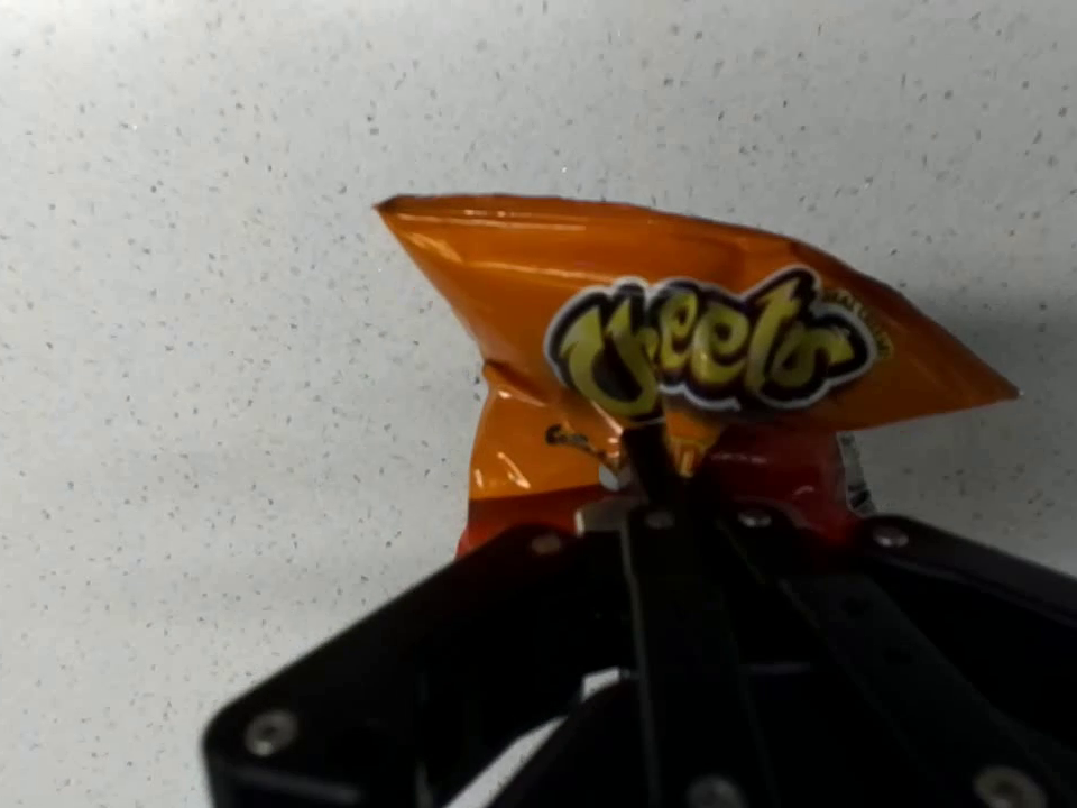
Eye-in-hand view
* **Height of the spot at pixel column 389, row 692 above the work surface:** 21.6 centimeters
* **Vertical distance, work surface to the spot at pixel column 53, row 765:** 0.0 centimeters
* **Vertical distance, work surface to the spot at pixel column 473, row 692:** 20.3 centimeters
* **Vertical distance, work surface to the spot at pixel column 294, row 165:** 0.0 centimeters
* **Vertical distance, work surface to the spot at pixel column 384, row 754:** 22.4 centimeters
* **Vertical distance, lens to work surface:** 29.1 centimeters
